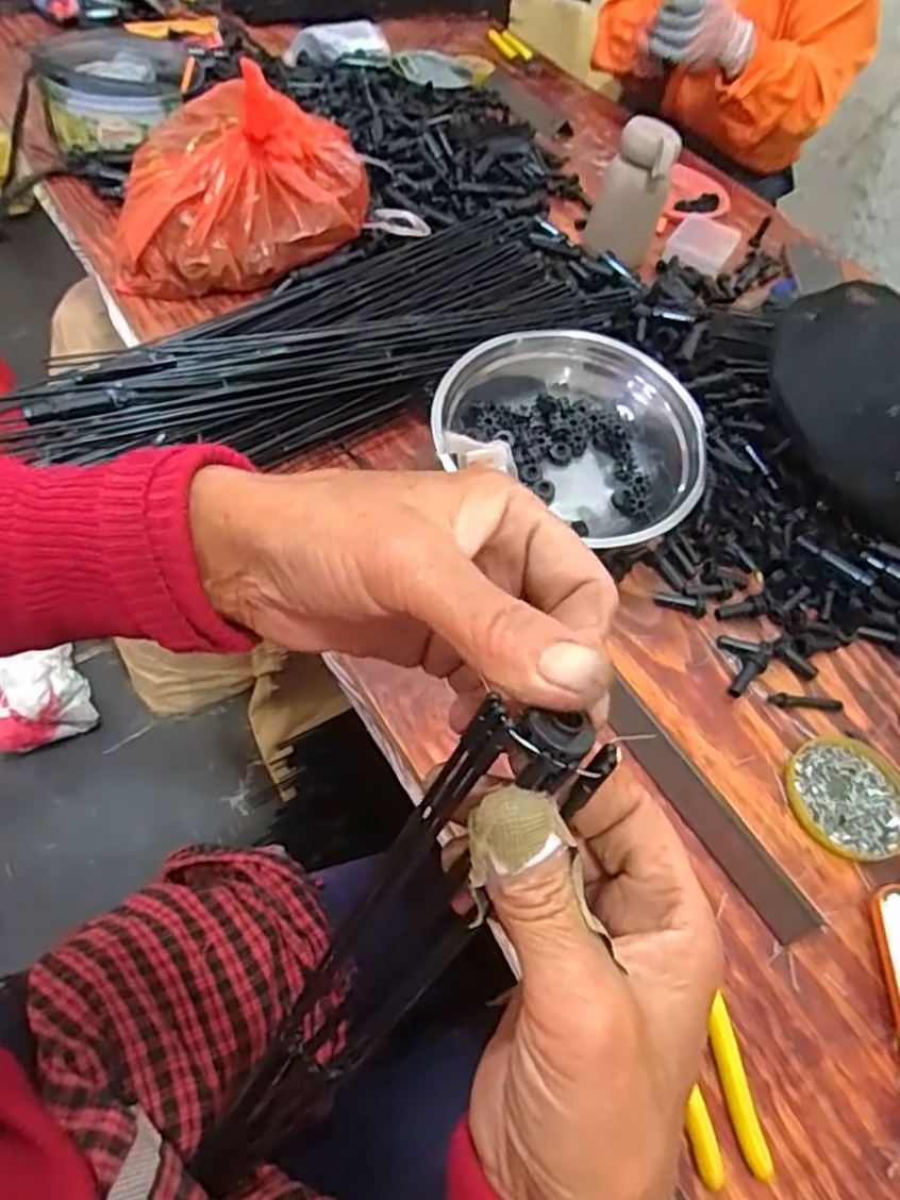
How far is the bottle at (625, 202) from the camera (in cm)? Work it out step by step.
Opposite edges: (657, 119), (612, 254)
True size ≈ 16.5 cm
Size in the image = sqrt((657 - 612)^2 + (254 - 119)^2) = 142 px
Focal length ≈ 720 px
Distance = focal length * true size / size in the image = 720 * 16.5 / 142 = 83.7 cm
